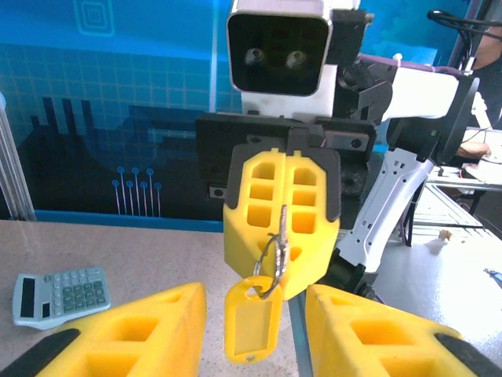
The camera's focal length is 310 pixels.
The range from the camera to the yellow-orange tag is 11.0 centimeters.
For the yellow-orange tag, the width is 2.1 centimeters.
